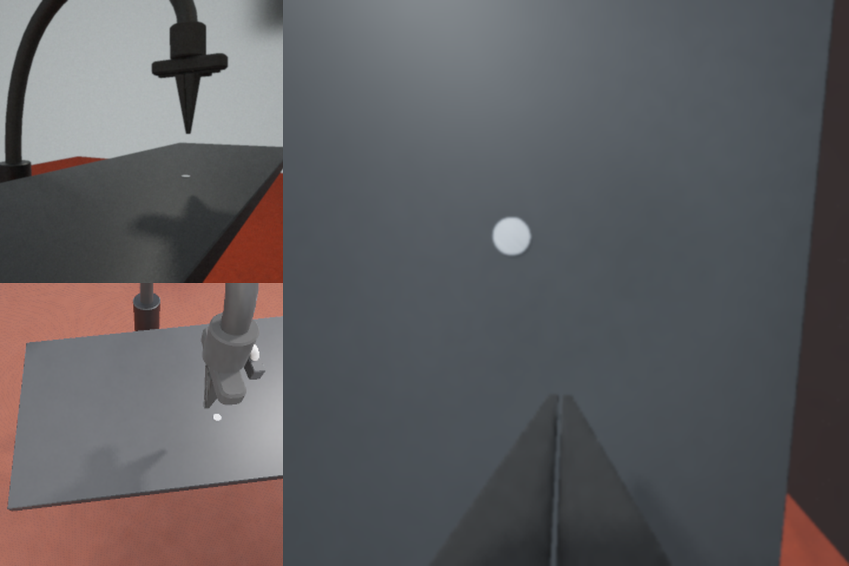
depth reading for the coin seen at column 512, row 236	22.1 cm
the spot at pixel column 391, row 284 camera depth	22.5 cm
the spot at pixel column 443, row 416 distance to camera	23.5 cm
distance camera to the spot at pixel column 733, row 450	24.0 cm
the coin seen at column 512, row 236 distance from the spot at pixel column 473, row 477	14.4 cm
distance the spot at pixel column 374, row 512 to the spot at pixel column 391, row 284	13.8 cm
